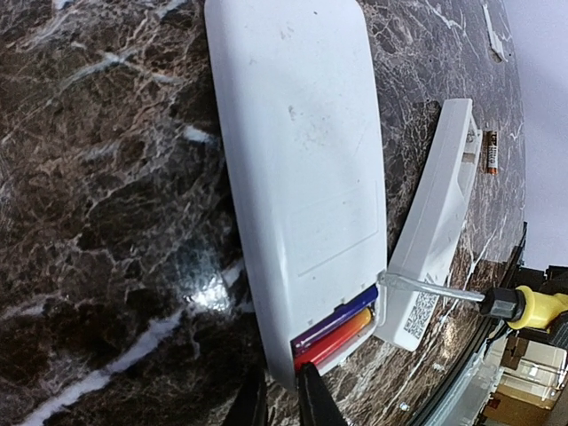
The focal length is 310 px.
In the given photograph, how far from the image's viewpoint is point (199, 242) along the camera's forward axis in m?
0.082

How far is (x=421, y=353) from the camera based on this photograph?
194mm

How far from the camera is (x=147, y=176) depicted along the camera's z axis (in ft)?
0.233

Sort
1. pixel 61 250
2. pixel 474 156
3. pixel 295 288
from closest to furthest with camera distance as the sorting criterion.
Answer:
1. pixel 61 250
2. pixel 295 288
3. pixel 474 156

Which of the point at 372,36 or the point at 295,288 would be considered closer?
the point at 295,288

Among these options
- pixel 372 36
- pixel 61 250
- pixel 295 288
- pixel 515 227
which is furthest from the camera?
pixel 515 227

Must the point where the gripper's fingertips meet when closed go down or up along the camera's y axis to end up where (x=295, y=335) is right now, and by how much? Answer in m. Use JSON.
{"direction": "up", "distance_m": 0.017}

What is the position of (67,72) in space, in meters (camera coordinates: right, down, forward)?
(-0.049, -0.033, 0.055)

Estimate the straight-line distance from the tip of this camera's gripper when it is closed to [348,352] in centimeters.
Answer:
2.8

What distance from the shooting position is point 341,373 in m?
0.131

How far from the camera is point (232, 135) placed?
7.2 centimetres

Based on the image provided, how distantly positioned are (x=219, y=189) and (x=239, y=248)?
0.062ft

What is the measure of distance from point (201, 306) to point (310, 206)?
4.2 centimetres

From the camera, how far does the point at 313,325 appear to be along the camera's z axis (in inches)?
3.57

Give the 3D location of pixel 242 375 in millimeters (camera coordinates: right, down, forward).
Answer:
(-12, 56, 96)

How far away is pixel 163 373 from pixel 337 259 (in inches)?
2.50

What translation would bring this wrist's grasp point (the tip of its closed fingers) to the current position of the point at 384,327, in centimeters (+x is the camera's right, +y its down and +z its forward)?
(4.5, -0.4, 2.9)

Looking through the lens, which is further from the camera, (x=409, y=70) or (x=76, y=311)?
(x=409, y=70)

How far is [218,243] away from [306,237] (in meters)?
0.025

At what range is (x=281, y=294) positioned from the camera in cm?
8.1

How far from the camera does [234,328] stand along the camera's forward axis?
9.2 centimetres

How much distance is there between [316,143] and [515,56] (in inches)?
24.59

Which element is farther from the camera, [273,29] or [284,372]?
[284,372]

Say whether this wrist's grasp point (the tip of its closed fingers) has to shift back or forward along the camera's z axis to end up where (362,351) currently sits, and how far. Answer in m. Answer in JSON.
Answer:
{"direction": "forward", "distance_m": 0.047}

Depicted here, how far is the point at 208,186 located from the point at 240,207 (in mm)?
11

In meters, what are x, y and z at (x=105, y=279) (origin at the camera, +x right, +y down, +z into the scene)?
(-0.043, 0.016, 0.066)

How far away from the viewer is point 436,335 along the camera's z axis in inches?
8.14
